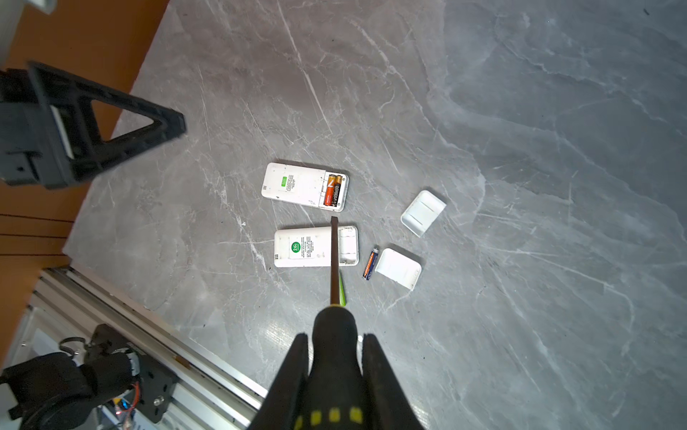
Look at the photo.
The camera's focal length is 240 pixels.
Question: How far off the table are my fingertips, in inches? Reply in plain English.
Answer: The fingertips are 10 inches off the table.

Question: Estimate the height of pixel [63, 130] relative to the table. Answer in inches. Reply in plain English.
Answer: Relative to the table, the height of pixel [63, 130] is 11 inches.

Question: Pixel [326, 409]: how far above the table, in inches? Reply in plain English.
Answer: Relative to the table, the height of pixel [326, 409] is 11 inches.

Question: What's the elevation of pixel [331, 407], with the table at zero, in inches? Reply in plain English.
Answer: Relative to the table, the height of pixel [331, 407] is 11 inches.

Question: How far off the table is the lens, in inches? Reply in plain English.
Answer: The camera is 14 inches above the table.

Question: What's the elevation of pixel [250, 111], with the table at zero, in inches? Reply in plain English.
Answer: Measured up from the table, pixel [250, 111] is at 0 inches.

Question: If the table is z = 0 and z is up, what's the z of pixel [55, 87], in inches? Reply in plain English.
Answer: Relative to the table, the height of pixel [55, 87] is 11 inches.

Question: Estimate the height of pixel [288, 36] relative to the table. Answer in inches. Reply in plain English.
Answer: Relative to the table, the height of pixel [288, 36] is 0 inches.

